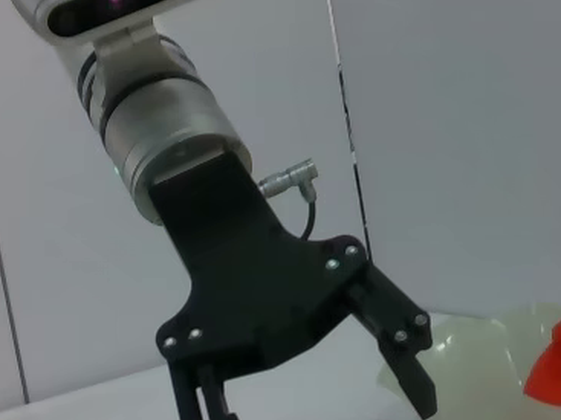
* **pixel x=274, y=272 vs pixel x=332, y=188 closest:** pixel x=274, y=272
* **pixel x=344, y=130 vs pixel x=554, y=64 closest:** pixel x=554, y=64
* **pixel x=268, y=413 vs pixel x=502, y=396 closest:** pixel x=502, y=396
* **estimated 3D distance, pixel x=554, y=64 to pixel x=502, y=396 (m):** 0.301
